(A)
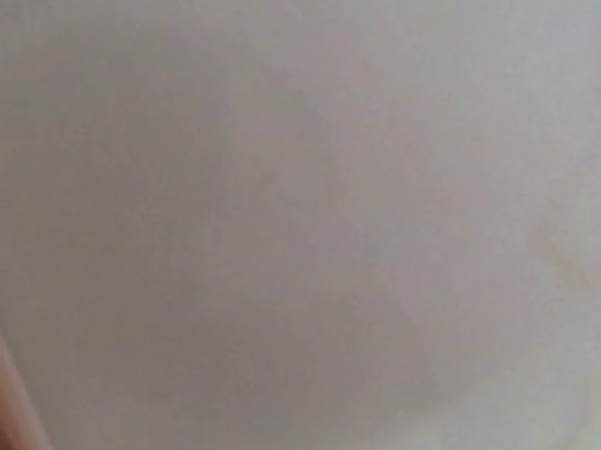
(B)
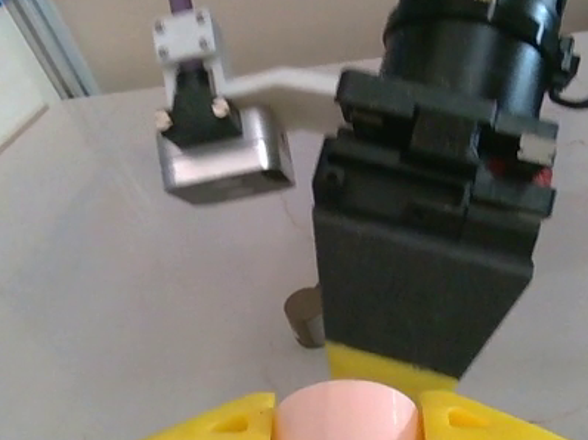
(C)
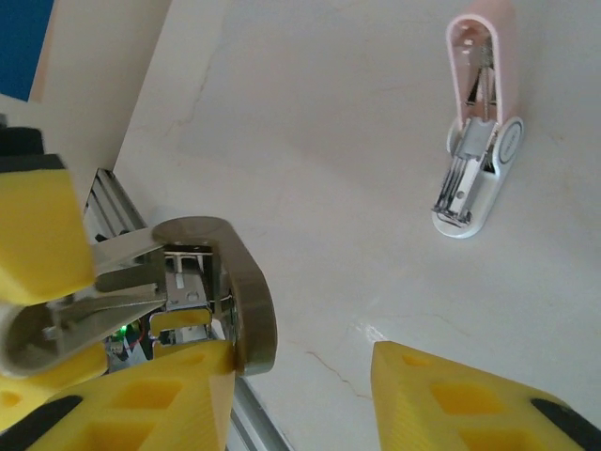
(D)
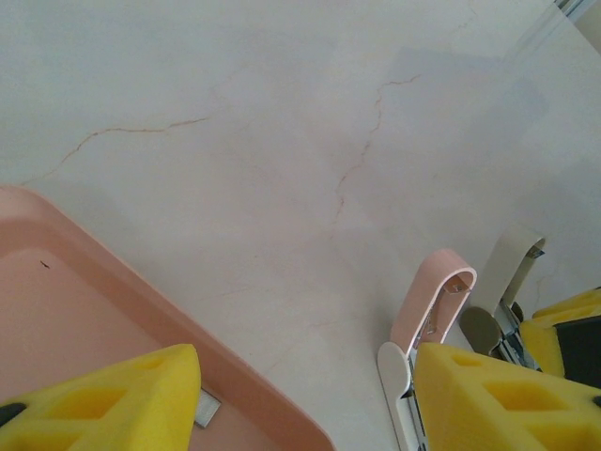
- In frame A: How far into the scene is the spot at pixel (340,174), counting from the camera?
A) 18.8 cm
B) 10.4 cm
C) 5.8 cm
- B
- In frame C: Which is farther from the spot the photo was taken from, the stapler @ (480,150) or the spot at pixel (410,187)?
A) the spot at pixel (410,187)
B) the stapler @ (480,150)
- A
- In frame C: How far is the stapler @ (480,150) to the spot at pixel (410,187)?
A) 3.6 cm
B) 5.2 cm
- B
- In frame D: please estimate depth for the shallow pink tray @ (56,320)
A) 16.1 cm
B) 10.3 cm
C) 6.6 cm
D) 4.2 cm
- A
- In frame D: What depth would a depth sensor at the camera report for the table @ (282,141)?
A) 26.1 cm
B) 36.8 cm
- A
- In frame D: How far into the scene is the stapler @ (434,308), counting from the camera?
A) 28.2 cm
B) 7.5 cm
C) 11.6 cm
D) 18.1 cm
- D
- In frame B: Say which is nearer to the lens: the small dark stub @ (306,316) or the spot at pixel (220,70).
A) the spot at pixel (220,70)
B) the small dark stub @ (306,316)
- A
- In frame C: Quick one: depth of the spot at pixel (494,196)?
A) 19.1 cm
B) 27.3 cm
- A
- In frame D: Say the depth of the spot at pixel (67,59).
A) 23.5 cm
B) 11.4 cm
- A
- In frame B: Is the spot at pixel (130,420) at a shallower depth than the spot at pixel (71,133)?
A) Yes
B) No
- A
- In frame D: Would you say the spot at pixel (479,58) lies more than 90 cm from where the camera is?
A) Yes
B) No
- B
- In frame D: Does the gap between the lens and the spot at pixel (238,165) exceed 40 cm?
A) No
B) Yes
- A
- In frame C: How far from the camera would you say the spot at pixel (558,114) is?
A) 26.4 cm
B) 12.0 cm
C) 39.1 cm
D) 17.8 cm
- D
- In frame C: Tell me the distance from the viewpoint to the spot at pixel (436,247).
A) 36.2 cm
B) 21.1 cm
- B
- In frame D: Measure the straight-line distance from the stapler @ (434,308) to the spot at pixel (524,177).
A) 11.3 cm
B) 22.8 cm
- B
